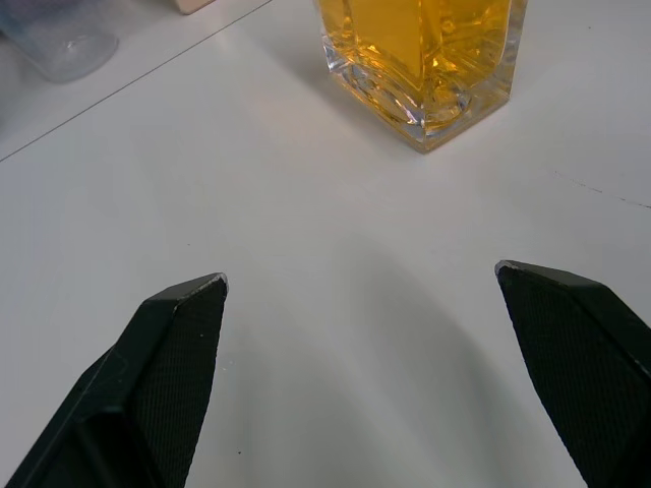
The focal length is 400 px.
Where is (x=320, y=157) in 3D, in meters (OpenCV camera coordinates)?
(-0.002, -0.044, 0.203)

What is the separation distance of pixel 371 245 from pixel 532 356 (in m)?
0.087

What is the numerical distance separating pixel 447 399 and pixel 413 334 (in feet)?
0.078

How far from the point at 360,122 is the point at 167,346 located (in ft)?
0.558

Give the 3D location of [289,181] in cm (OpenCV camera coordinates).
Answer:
(-1.7, -3.1, 19.9)

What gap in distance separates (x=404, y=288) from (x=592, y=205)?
7.8cm

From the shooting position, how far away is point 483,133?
185mm

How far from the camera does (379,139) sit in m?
0.199

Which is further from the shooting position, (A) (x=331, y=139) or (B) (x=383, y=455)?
(A) (x=331, y=139)

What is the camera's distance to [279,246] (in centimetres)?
17.7

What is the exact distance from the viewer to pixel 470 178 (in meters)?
0.173

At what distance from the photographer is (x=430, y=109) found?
170 mm

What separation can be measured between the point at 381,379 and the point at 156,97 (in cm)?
24.5

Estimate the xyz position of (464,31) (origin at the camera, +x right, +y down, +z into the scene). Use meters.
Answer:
(0.053, -0.081, 0.151)

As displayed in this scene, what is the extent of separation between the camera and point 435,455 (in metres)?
0.118

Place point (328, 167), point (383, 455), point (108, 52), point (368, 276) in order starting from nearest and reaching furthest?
point (383, 455)
point (368, 276)
point (328, 167)
point (108, 52)

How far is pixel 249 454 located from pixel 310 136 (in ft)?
0.498

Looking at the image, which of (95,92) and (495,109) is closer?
(495,109)

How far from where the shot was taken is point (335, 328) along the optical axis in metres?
0.148

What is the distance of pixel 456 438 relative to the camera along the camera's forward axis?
4.66 inches

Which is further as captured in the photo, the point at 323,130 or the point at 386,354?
the point at 323,130

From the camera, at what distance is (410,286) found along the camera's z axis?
15.1 centimetres

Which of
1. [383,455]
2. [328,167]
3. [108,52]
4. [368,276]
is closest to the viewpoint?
[383,455]
